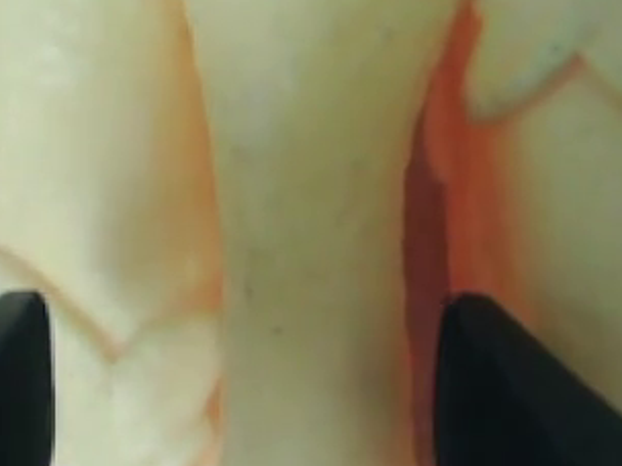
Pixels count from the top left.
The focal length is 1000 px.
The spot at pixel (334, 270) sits 130 mm from the camera.
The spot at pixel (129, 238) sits 143 mm from the camera.
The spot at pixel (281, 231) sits 130 mm from the camera.
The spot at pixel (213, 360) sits 140 mm from the camera.
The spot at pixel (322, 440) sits 129 mm from the camera.
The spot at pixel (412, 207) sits 143 mm from the camera.
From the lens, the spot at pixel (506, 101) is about 135 mm away.
